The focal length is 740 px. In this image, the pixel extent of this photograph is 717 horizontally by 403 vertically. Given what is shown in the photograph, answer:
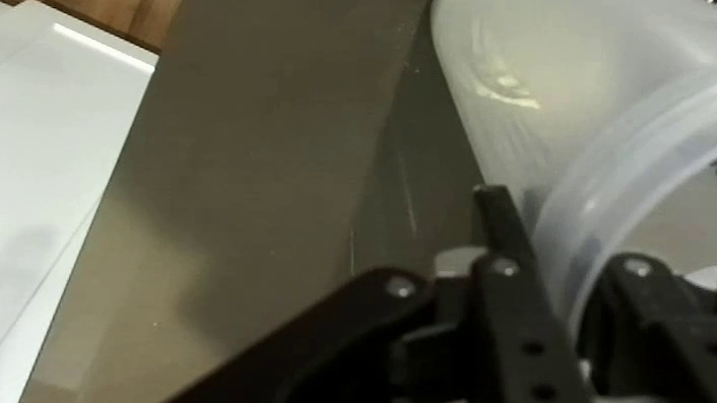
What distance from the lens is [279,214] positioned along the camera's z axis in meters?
0.34

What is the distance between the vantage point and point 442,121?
32.0 cm

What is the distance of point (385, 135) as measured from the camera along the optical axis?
322 mm

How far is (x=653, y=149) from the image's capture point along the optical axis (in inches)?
5.10

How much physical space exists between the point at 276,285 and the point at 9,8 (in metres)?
0.88

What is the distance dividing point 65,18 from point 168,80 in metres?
0.87

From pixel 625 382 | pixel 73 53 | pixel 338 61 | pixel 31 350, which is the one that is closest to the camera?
pixel 625 382

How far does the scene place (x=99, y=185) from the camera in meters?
0.74

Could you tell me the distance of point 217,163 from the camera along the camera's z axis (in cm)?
32.7

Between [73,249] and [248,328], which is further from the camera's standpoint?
[73,249]

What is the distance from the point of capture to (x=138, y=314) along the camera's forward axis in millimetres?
359

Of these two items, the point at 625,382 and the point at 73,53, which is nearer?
the point at 625,382

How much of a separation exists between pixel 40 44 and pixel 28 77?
0.386 feet

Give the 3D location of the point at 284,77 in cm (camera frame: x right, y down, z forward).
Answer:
(-3.0, -5.2, 31.0)

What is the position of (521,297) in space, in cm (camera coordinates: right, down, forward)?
(2.5, 1.5, 11.2)

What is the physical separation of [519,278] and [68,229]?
60.9 centimetres

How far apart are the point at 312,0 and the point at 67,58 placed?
0.78m

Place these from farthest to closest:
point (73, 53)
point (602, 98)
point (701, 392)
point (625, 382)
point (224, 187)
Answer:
point (73, 53) → point (224, 187) → point (602, 98) → point (625, 382) → point (701, 392)

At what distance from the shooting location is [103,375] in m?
0.37

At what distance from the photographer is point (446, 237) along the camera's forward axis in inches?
13.58

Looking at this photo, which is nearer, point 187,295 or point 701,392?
point 701,392

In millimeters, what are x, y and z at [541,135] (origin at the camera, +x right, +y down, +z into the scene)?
(42, -15, 169)

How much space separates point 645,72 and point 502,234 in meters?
0.05
